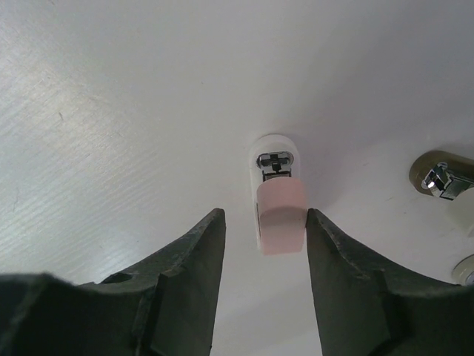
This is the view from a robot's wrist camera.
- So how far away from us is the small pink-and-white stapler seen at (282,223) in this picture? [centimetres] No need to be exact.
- Roughly 15 cm.
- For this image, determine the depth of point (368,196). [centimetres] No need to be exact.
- Roughly 19 cm from the viewpoint.
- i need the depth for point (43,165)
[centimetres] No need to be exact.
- Approximately 18 cm.
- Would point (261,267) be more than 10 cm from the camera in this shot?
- yes
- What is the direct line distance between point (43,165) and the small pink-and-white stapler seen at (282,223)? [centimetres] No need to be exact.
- Close to 13 cm.
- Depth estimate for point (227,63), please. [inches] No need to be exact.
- The camera is 6 in from point (227,63).
